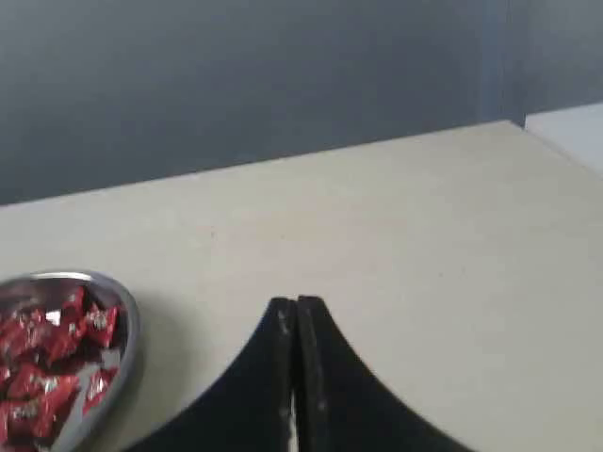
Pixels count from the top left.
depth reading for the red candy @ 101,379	36 cm
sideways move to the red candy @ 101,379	Left by 15 cm
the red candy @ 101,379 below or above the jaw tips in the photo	Below
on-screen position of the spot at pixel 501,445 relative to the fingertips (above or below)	Below
